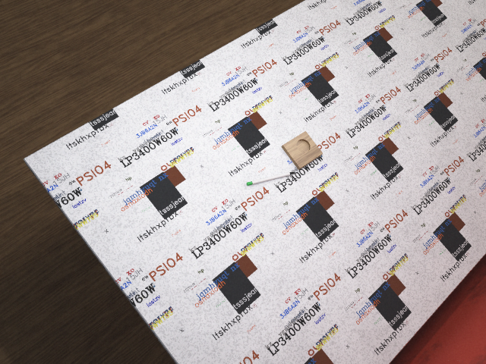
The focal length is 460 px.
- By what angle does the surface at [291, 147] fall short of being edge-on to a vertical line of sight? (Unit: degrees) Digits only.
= 89
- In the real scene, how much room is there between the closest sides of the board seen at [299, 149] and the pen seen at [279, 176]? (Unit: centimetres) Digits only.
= 0.9
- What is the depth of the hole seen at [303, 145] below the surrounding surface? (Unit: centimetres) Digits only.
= 0.6
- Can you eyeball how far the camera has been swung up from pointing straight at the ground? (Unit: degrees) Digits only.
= 25
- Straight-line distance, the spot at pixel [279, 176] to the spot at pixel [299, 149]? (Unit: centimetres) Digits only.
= 8.9
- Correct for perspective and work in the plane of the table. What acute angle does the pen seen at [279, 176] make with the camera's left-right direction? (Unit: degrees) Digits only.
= 19
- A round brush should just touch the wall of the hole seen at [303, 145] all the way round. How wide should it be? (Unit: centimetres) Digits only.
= 3.3
